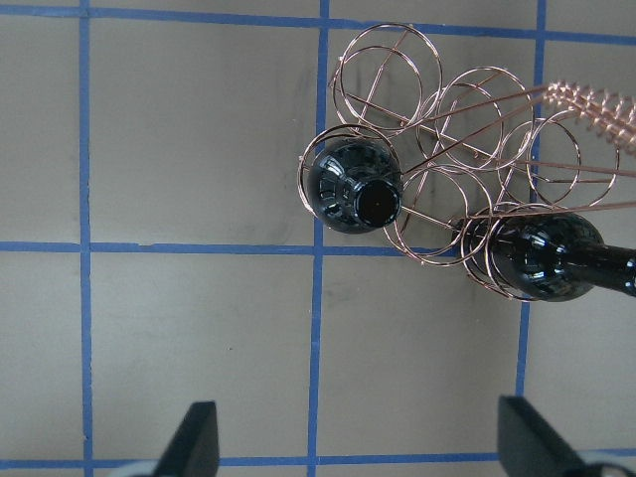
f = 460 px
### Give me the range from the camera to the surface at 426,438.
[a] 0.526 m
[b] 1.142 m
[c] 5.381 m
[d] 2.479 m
a

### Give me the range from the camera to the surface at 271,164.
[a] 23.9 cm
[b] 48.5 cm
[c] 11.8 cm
b

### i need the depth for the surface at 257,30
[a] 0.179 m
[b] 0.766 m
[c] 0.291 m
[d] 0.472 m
d

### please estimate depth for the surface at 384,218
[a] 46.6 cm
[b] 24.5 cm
b

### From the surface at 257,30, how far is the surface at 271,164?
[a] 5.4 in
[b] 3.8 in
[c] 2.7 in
a

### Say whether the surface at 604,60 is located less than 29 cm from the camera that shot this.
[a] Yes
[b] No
b

